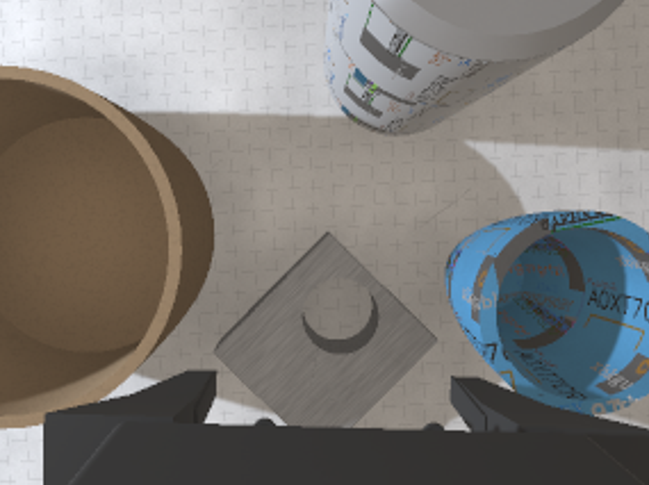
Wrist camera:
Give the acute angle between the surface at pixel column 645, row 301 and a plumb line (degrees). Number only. 2
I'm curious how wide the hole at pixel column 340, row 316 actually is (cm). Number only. 3.2
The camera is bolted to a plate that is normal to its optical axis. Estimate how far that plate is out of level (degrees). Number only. 5
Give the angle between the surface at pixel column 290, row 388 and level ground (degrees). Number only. 0
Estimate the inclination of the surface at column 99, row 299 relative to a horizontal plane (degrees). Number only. 0
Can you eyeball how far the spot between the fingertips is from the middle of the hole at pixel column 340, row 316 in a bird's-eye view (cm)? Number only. 1.1
